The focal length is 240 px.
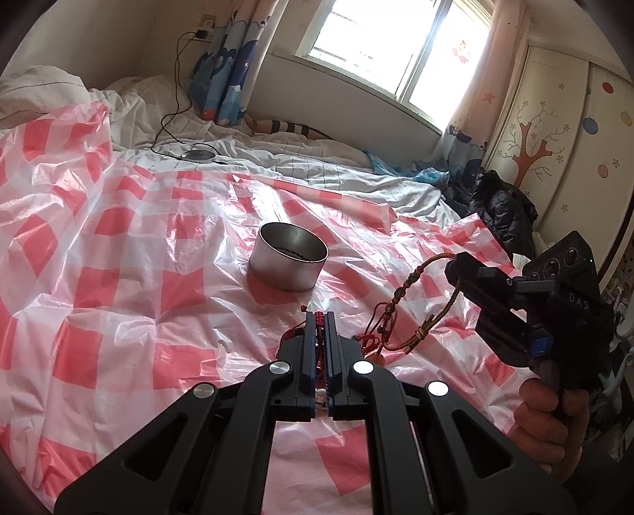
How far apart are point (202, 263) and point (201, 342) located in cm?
10.7

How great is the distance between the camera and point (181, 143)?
609mm

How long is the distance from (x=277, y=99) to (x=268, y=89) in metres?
0.066

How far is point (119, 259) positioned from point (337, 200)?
49.1 cm

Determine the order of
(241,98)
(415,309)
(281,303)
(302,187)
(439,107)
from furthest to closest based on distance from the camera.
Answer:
(439,107) > (241,98) > (302,187) > (415,309) > (281,303)

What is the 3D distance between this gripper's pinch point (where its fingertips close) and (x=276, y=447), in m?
0.105

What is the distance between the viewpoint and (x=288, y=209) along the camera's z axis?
0.491m

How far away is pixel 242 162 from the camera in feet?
2.077

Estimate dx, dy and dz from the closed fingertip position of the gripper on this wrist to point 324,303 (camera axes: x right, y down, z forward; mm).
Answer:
(13, 24, 179)

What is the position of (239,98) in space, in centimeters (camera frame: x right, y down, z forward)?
(-30.0, -63.9, 79.3)

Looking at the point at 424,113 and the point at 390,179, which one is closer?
the point at 390,179

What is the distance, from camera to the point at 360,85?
1.006 metres

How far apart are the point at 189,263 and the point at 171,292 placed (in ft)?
0.158

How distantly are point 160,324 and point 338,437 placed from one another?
0.197 meters

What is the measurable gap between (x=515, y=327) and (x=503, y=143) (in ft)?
6.471

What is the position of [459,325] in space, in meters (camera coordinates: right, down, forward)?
(0.261, 0.122, 0.376)

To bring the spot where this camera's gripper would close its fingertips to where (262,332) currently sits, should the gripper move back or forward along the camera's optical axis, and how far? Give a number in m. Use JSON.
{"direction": "forward", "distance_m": 0.108}

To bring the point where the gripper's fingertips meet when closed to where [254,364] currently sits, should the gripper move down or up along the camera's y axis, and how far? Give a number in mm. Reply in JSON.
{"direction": "down", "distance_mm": 64}

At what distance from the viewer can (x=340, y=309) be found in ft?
1.018

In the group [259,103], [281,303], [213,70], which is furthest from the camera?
[259,103]

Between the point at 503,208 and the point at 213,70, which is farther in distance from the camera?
the point at 503,208

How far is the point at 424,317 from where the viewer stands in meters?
0.367

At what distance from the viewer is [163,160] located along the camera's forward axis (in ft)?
1.640

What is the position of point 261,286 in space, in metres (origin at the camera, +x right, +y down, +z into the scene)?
(-0.065, 0.035, 0.294)

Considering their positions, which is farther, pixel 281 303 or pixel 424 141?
pixel 424 141

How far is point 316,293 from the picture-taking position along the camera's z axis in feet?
1.056

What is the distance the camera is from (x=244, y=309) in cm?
25.1
